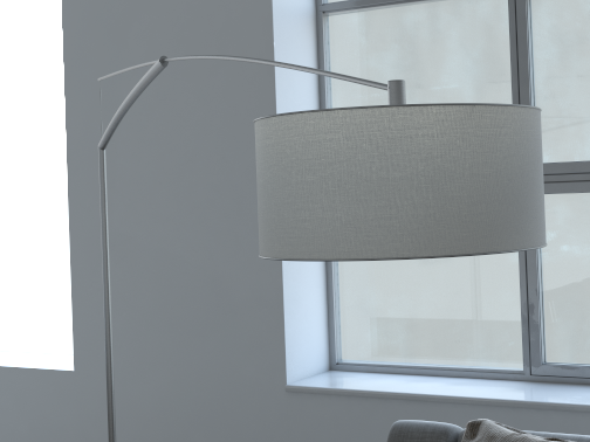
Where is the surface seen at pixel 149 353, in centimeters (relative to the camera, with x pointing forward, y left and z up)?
(461, 62, -57)

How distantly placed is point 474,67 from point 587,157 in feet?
8.67

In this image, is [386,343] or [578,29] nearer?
[386,343]

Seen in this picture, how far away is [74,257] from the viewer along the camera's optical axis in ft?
15.9

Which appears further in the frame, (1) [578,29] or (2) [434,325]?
(1) [578,29]

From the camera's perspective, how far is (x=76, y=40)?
4.78 meters

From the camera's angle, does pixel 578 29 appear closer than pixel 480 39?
No

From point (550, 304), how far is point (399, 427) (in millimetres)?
14603

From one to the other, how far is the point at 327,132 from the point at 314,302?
3051mm

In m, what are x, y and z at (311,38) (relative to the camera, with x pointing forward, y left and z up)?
(4.41, -0.07, 0.78)

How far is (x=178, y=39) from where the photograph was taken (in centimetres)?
445

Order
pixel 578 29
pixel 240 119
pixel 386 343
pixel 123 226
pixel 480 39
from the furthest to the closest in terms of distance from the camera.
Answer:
pixel 578 29 > pixel 480 39 > pixel 386 343 > pixel 123 226 > pixel 240 119

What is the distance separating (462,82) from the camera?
54.1ft

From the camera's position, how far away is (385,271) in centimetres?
1581

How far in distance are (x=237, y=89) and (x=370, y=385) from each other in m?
1.32

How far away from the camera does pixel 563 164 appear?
12.6 ft

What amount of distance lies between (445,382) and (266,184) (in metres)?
2.73

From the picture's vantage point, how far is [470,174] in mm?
1358

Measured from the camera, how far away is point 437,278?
643 inches

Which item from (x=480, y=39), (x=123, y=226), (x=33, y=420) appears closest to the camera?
(x=123, y=226)

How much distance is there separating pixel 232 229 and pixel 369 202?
3002 millimetres

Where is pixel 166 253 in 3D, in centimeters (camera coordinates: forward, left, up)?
(454, 54, -14)

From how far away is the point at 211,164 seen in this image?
438cm
